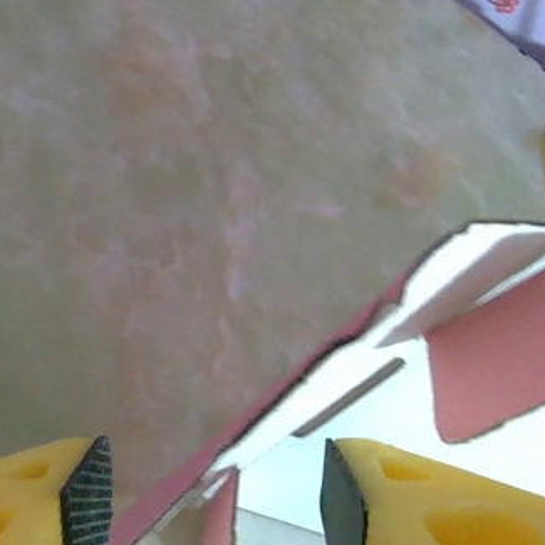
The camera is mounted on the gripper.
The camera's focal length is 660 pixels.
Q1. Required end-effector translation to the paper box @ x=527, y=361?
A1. right by 50 millimetres, up by 1 millimetre, forward by 14 millimetres

